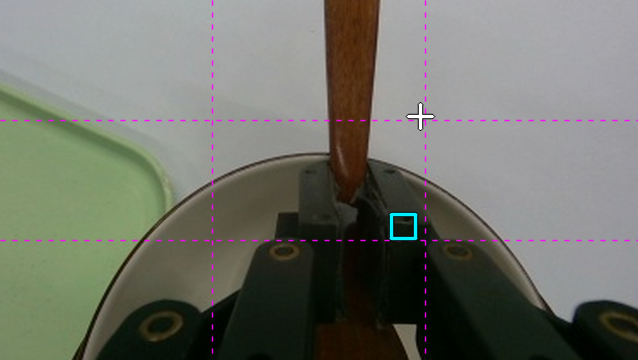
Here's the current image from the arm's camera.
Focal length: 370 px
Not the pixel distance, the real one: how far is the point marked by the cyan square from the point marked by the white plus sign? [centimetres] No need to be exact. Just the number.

13

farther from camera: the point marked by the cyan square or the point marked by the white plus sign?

point marked by the white plus sign

